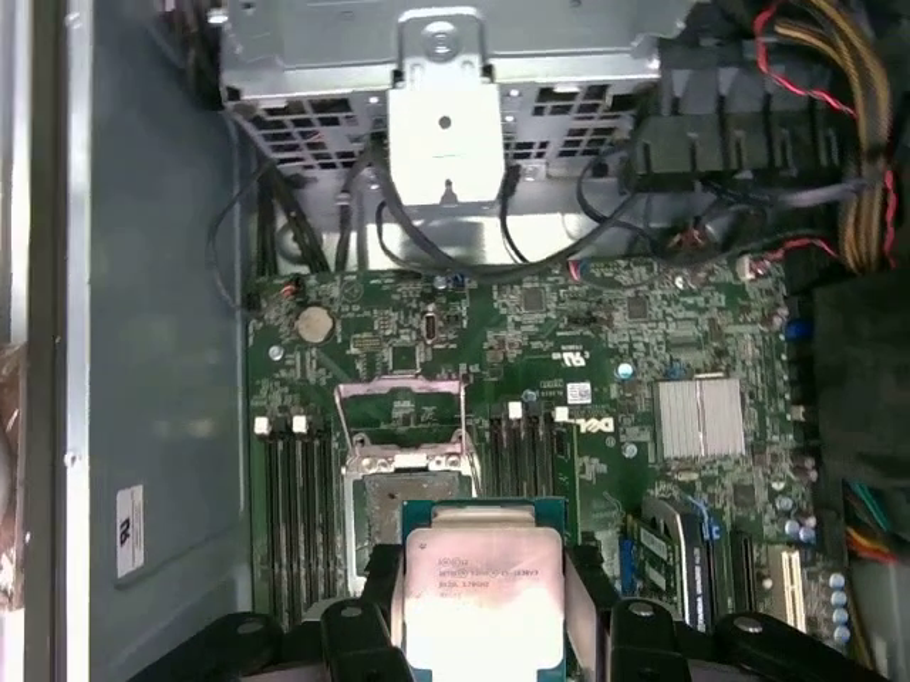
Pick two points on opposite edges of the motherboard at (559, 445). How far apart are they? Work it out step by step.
Real size ≈ 30.2 cm
Endpoints: (250, 434), (804, 454)
Size in the image = √((804 − 250)² + (454 − 434)²) = 554 px
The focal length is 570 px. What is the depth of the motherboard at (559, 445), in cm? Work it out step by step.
Distance = focal length × real size / size in the image = 570 × 30.2 / 554 = 31.1 cm
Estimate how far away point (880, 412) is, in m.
0.245
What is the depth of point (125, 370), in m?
0.199
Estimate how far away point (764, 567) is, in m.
0.302
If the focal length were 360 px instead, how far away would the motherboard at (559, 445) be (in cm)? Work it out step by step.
Distance = focal length × real size / size in the image = 360 × 30.2 / 554 = 19.6 cm
